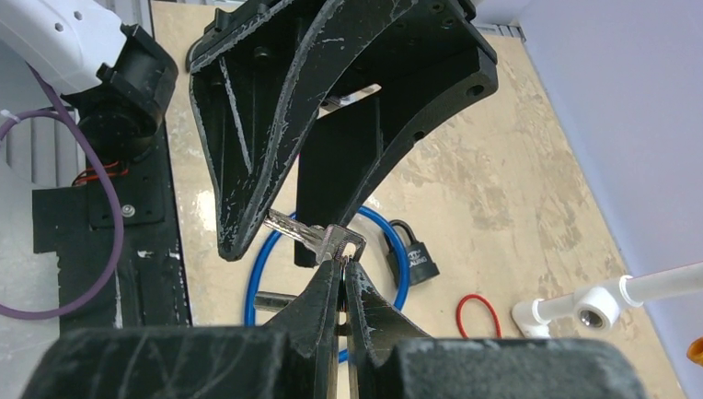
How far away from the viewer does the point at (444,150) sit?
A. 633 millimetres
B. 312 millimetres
A
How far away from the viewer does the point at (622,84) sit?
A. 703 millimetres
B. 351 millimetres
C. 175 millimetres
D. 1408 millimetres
A
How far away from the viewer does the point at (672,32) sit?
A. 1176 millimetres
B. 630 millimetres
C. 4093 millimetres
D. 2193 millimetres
B
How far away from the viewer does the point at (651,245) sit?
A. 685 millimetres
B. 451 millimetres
A
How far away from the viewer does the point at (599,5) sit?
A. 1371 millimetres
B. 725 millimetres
B
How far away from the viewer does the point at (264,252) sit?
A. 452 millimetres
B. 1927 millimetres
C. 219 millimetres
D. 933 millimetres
A
